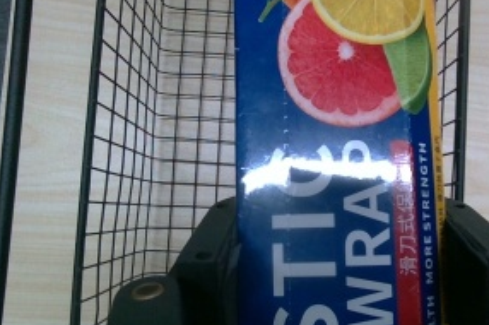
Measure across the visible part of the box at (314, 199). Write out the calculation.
Actual size ≈ 4.2 cm
Edges: (238, 200), (442, 198)
Size in the image = √((442 - 238)² + (200 - 198)²) = 204 px
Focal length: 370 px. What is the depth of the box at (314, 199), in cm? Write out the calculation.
Depth = focal length · actual size / size in the image = 370 · 4.2 / 204 = 7.6 cm
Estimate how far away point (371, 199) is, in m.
0.076
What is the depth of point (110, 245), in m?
0.214
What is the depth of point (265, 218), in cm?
7.6
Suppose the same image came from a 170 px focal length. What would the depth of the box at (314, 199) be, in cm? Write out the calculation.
Depth = focal length · actual size / size in the image = 170 · 4.2 / 204 = 3.5 cm
